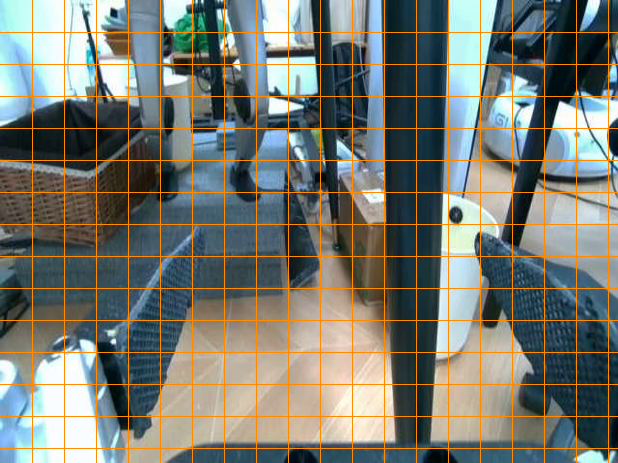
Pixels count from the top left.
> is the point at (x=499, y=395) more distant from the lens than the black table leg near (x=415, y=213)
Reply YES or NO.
YES
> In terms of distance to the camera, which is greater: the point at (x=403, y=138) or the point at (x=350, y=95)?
The point at (x=350, y=95)
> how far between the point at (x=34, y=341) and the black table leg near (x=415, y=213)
100.9 cm
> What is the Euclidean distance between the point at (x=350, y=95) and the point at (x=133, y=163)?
135.9 cm
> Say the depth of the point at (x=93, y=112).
115.0 cm
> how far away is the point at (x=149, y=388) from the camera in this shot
8.3 cm
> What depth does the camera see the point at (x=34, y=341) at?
81.3 cm
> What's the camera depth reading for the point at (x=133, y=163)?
106.3 cm
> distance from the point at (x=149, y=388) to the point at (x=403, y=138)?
21.9 cm
